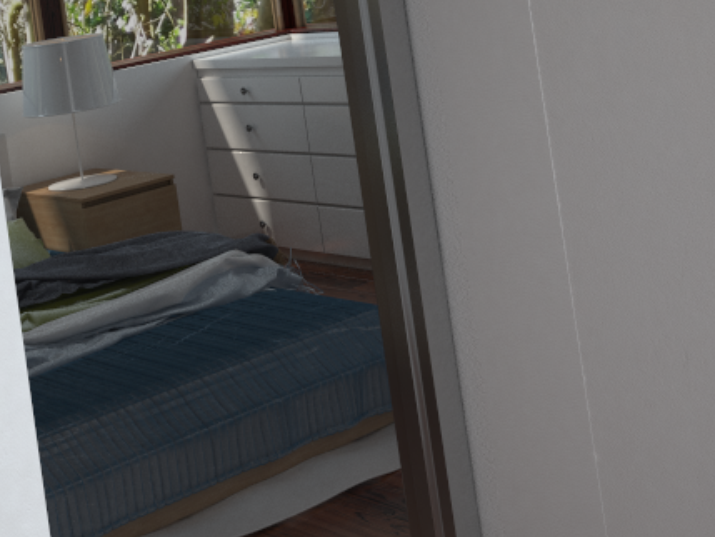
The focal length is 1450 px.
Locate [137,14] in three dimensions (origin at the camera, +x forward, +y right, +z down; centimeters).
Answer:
(656, -100, -113)

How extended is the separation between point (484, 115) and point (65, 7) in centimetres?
467

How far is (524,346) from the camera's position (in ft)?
6.66

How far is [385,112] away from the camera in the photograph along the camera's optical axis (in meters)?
2.04

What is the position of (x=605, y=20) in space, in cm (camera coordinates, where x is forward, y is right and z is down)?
(177, 30, -30)

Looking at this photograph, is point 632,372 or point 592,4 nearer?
point 592,4

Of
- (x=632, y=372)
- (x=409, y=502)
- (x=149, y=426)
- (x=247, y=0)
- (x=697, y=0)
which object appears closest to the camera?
(x=697, y=0)

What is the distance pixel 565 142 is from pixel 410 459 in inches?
21.6

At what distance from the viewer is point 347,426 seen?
13.6ft

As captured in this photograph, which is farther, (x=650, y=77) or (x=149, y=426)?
(x=149, y=426)

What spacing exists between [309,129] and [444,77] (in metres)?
4.12

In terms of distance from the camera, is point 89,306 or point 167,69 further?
point 167,69

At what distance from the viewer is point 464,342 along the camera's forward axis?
212 centimetres

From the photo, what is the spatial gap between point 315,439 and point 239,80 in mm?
2624

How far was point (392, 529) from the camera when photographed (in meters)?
3.68

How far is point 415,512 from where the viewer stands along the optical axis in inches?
87.2

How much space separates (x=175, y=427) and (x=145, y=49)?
311 centimetres

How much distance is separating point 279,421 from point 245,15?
11.0ft

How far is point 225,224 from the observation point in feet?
22.1

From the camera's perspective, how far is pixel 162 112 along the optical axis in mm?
6540

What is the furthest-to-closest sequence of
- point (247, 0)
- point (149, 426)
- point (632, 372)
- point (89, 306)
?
point (247, 0)
point (89, 306)
point (149, 426)
point (632, 372)

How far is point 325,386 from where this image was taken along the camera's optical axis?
412 centimetres

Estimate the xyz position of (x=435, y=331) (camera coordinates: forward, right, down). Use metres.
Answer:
(2.11, 0.11, 0.08)
